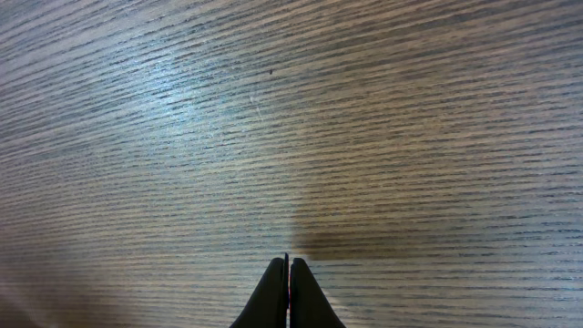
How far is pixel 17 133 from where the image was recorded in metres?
0.133

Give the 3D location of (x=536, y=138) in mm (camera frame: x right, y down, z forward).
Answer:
(69, -7, 81)

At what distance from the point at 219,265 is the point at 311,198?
0.050 m

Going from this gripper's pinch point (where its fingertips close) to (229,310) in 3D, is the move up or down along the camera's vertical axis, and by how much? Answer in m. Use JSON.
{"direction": "down", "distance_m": 0.028}

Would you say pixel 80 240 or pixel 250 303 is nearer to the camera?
pixel 250 303

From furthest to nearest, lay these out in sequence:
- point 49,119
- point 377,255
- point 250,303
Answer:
point 49,119
point 377,255
point 250,303

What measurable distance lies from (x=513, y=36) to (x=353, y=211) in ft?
0.218

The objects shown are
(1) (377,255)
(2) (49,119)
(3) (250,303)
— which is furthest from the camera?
(2) (49,119)

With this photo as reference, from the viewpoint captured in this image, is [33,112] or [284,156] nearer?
[284,156]

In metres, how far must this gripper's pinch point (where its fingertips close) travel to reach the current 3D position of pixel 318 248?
0.017

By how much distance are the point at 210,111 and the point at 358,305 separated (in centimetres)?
8.9

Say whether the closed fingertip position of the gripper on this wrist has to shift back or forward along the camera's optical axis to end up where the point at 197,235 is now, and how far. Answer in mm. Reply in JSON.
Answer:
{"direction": "forward", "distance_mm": 25}

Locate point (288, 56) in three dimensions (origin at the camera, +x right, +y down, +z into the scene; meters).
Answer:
(0.000, -0.034, 0.094)

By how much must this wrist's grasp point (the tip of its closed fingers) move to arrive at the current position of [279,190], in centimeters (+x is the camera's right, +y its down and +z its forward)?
(-0.3, -2.5, 1.1)

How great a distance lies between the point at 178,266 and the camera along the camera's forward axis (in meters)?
0.127

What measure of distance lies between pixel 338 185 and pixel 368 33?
48 millimetres

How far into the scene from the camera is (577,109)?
78 millimetres

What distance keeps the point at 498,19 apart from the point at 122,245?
0.526 feet

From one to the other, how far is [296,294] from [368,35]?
0.073 meters

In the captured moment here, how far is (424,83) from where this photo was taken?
85mm

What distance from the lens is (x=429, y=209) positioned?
0.094 metres

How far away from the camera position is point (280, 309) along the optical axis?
0.218 ft

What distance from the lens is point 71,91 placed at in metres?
0.119

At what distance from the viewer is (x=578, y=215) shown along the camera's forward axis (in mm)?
83

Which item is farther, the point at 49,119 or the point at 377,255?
the point at 49,119

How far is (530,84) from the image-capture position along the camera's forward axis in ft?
0.258

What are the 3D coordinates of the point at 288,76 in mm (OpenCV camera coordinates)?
(0, -28, 95)
